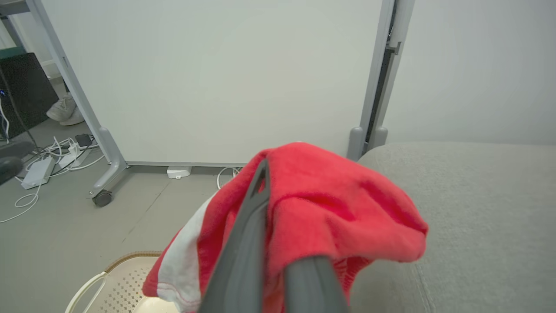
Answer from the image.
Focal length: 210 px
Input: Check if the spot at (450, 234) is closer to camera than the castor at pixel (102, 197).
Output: yes
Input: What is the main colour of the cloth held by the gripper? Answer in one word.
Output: Red
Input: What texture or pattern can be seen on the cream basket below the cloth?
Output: Many small holes
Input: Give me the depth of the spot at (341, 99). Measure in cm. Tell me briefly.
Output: The camera is 65.5 cm from the spot at (341, 99).
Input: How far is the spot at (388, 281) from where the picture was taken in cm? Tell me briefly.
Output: Roughly 25.6 cm from the viewpoint.
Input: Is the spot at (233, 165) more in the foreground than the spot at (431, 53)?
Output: no
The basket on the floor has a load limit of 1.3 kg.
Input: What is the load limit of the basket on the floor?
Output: The basket's load limit is 1.3 kg.
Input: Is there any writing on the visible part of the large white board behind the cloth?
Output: No, the visible part of the board is blank.
